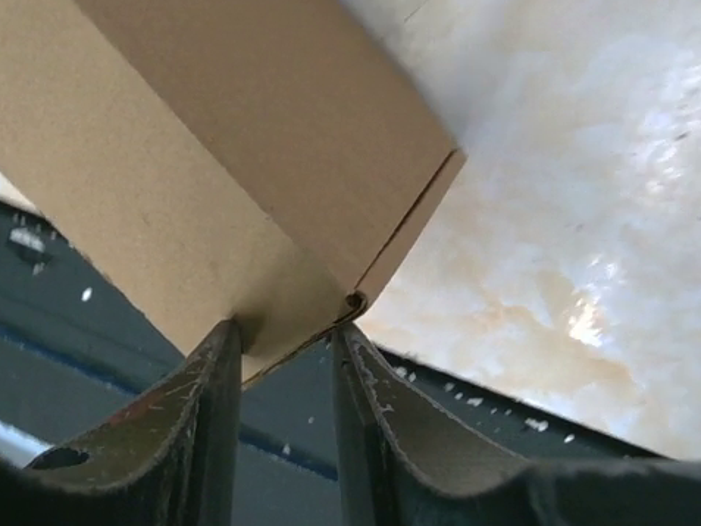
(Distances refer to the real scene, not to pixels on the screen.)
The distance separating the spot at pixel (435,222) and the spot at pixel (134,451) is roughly sixteen centimetres.
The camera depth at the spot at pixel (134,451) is seven centimetres.
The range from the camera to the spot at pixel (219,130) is thirteen centimetres.
